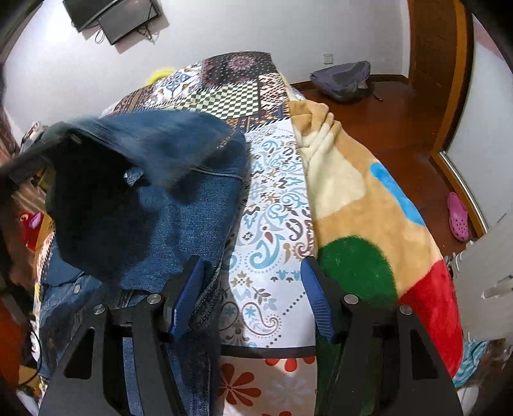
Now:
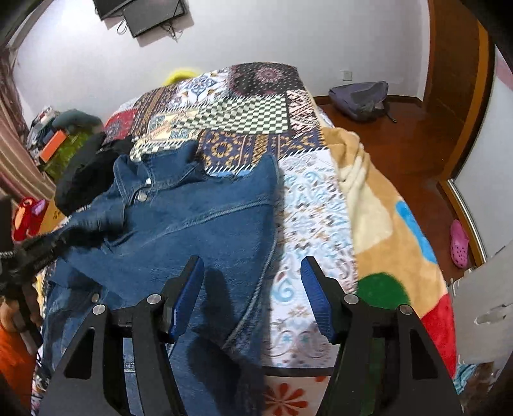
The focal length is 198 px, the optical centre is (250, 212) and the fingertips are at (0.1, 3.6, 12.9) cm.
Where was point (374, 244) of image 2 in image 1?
[343, 207]
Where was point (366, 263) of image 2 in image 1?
[333, 226]
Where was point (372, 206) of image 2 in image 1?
[341, 169]
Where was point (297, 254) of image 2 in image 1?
[245, 220]
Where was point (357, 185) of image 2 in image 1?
[323, 150]
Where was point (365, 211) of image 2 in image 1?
[333, 174]
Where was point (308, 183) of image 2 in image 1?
[264, 151]
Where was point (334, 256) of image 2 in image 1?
[284, 216]
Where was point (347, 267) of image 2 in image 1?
[300, 227]
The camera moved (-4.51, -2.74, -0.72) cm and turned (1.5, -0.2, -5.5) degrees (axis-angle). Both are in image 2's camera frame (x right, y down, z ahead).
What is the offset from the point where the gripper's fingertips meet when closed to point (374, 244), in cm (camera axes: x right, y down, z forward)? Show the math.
In image 1: (343, 207)
Lens distortion: too large to triangulate
Estimated depth ≈ 18.0 cm
Right of the camera ≈ 13.3 cm
Down from the camera ≈ 3.5 cm
Offset = (right, down, depth) − fingertips = (13.3, 3.5, 18.0) − (0.1, 3.6, 12.9) = (13.2, -0.1, 5.1) cm
Between the fingers? no
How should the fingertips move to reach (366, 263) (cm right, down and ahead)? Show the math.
In image 1: (333, 226)
Lens distortion: too large to triangulate
Estimated depth ≈ 16.7 cm
Right of the camera ≈ 11.5 cm
Down from the camera ≈ 5.1 cm
Offset = (right, down, depth) − fingertips = (11.5, 5.1, 16.7) − (0.1, 3.6, 12.9) = (11.4, 1.5, 3.8) cm
Between the fingers? no
